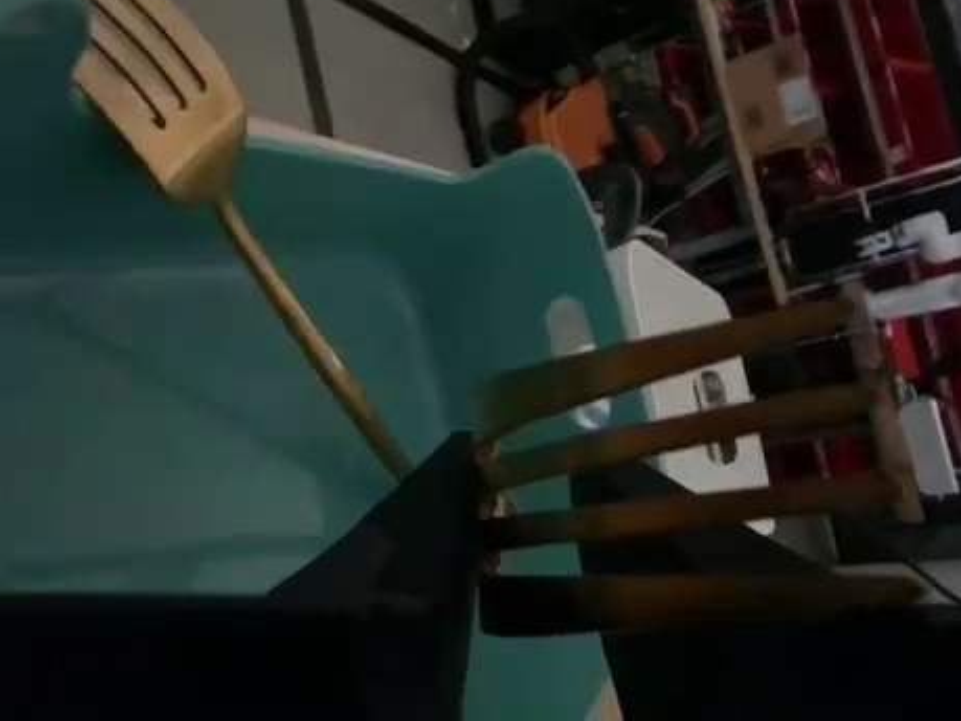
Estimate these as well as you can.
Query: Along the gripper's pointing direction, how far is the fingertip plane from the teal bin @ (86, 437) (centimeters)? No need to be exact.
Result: 4 centimeters.
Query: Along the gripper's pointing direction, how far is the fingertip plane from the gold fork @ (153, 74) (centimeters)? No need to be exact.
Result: 3 centimeters.
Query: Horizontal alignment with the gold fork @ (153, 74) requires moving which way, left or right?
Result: Left.
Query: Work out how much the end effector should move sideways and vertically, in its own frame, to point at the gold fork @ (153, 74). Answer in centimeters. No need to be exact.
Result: 7 centimeters to the left, 6 centimeters up.
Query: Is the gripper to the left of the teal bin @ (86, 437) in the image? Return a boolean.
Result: False
